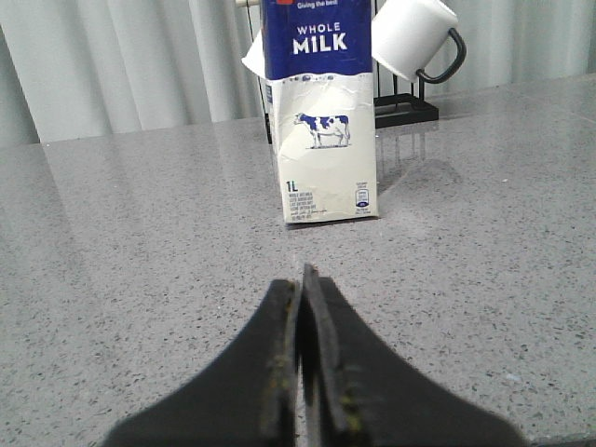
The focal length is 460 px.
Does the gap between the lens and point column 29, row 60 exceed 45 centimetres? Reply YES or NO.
YES
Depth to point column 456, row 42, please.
roughly 54.7 centimetres
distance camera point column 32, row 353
roughly 25.4 centimetres
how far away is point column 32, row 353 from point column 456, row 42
roughly 52.2 centimetres
